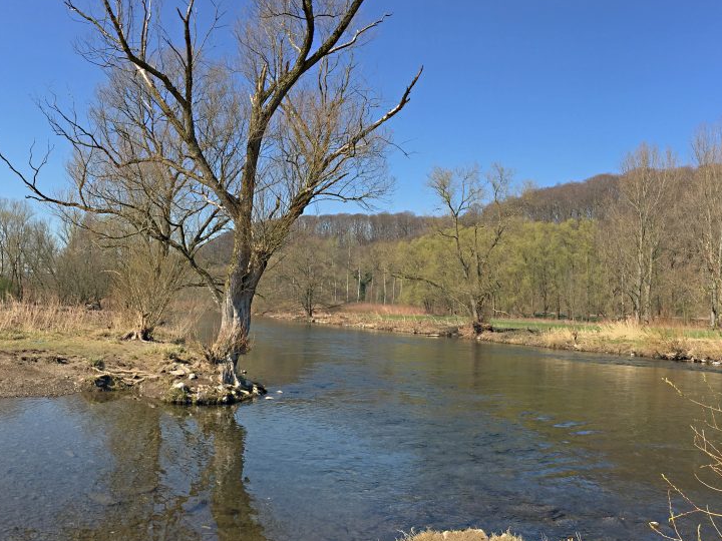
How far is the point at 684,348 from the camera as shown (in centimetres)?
2520

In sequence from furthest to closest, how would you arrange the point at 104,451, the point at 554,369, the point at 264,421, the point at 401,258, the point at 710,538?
the point at 401,258 > the point at 554,369 > the point at 264,421 > the point at 104,451 > the point at 710,538

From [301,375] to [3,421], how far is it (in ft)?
29.7

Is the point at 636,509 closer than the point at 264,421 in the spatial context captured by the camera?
Yes

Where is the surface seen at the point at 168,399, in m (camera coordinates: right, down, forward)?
(-4.25, 2.85, 11.79)

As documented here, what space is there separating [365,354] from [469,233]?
2296cm

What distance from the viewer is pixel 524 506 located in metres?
6.64

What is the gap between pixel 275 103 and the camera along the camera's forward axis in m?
11.4

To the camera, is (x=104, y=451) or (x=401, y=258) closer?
(x=104, y=451)

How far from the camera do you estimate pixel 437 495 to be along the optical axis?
6923 mm

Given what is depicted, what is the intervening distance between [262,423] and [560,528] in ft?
20.2

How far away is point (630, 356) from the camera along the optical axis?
26.1 m

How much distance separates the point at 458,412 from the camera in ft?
40.6

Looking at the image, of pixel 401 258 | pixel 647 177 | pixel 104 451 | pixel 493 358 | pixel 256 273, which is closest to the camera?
pixel 104 451

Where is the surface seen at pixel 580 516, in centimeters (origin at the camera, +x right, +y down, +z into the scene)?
(257, 290, 640)

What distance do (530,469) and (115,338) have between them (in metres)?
15.2

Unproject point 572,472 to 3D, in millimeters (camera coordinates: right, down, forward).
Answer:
(3140, 3021, 8126)

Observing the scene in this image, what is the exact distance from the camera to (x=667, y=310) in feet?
138

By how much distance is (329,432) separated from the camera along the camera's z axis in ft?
33.1

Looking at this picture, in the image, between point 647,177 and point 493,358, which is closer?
point 493,358

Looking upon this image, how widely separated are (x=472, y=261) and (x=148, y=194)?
33065mm

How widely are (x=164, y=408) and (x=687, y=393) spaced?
1412cm

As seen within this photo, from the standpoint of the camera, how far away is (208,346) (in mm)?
13266
